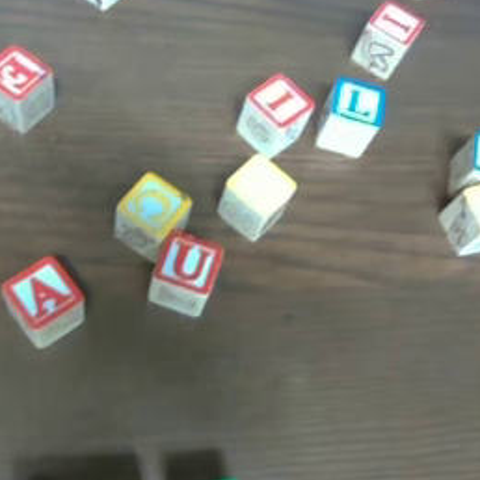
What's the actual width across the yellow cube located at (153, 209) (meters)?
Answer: 0.031 m
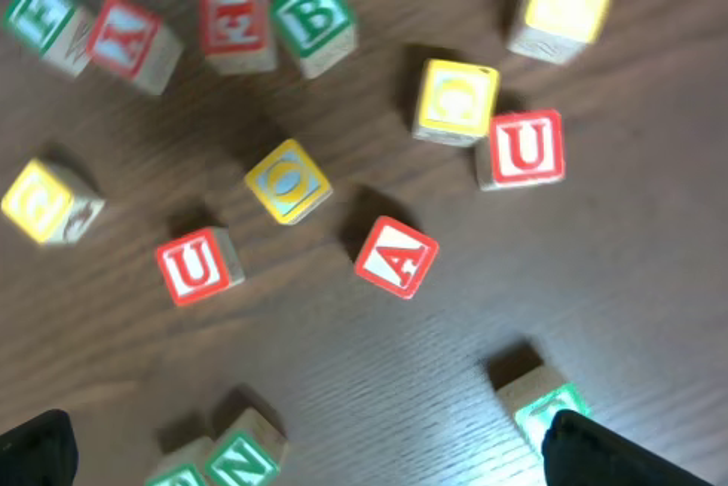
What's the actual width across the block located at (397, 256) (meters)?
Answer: 0.031 m
